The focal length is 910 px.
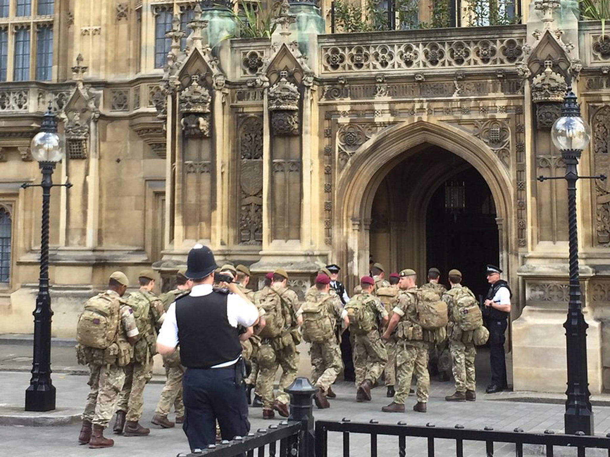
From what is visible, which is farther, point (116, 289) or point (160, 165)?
point (160, 165)

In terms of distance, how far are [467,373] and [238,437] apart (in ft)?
28.9

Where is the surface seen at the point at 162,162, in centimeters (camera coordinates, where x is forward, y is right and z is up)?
(2055, -322, 150)

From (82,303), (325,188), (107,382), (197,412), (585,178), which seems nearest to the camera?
(197,412)

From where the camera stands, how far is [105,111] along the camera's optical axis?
20.8 metres

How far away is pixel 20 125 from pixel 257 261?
8768mm

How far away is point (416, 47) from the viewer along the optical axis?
48.8 feet

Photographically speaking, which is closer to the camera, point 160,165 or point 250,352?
point 250,352

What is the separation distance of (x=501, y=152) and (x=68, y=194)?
10.6m

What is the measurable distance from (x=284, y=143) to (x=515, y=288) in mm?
4434

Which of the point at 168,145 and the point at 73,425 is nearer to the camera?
the point at 73,425

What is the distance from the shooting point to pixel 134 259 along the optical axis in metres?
20.5

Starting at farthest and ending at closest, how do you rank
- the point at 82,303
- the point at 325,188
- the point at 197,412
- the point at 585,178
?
the point at 82,303
the point at 325,188
the point at 585,178
the point at 197,412

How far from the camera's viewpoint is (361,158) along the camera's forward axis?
1523 centimetres

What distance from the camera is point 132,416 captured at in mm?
10336

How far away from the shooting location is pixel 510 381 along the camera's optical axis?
46.0 feet

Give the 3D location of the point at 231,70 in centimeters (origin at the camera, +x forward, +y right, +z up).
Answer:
(1566, -127, 273)

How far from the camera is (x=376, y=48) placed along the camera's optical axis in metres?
15.0

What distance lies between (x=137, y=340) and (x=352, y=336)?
4307mm

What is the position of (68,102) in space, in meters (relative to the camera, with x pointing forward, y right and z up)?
(20.61, -5.37, 2.88)

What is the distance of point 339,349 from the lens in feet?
42.5

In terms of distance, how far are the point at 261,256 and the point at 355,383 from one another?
9.16 ft

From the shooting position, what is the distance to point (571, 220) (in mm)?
10000
